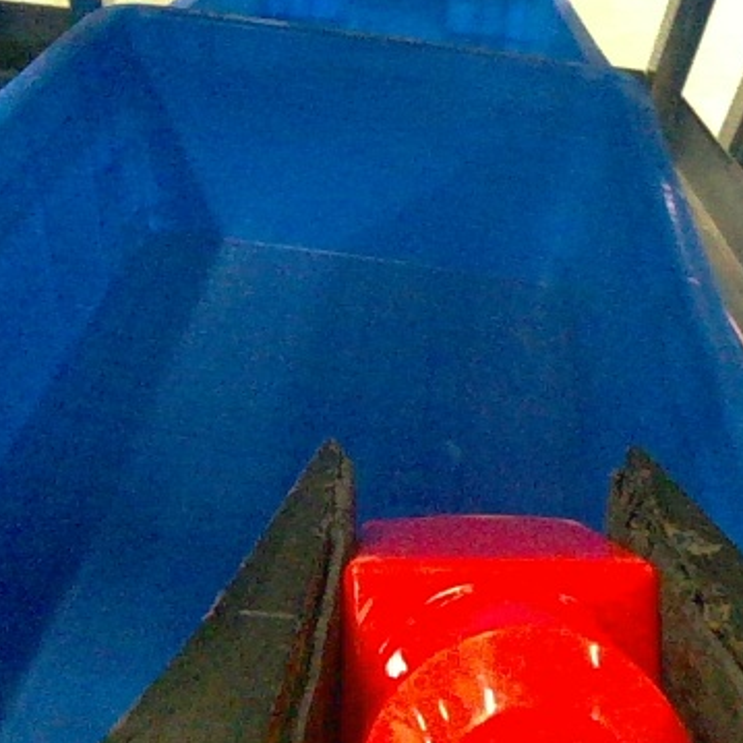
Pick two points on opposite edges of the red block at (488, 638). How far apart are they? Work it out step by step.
Actual size ~ 3.0 cm
Edge pixels: (344, 638), (659, 638)
Size in the image = 659 - 344 = 315 px
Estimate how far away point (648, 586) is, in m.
0.081
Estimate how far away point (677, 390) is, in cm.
32.2
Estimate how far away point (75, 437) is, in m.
0.445
